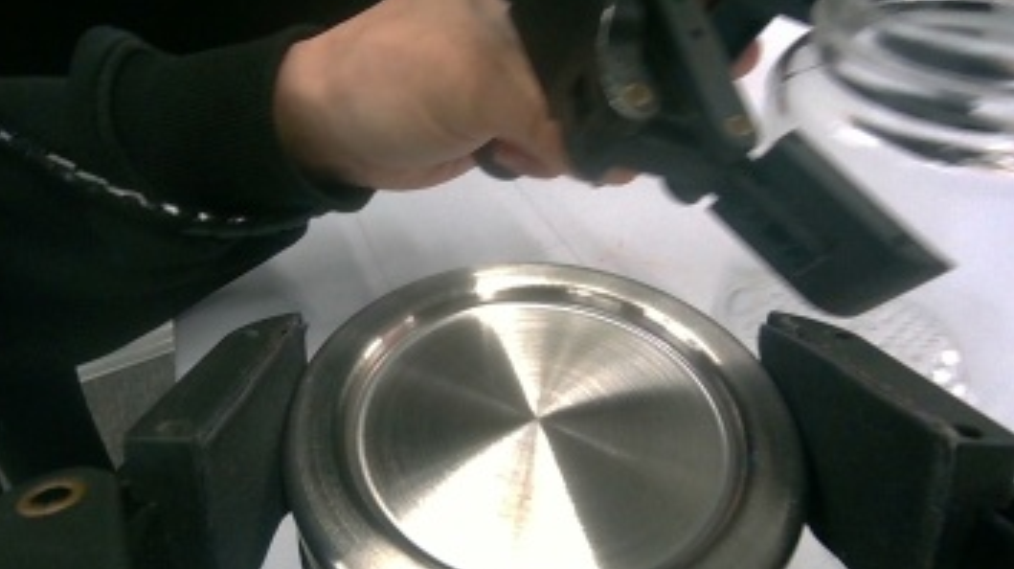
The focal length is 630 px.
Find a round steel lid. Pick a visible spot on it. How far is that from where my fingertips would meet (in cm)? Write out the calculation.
Where the fingertips would meet: at (525, 352), depth ~ 11.2 cm
Round steel lid: at (547, 472), depth ~ 7.7 cm
Forward = object depth - fingertip depth = 7.7 - 11.2 = -3.5 cm
Right of the fingertips ~ 0.0 cm
Down from the fingertips ~ 1.3 cm
Straight-line distance = sqrt(forward**2 + right**2 + down**2) = sqrt((-3.5)**2 + 0.0**2 + 1.3**2) = 3.7 cm
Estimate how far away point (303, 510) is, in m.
0.074
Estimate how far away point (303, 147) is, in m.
0.212
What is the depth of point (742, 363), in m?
0.088
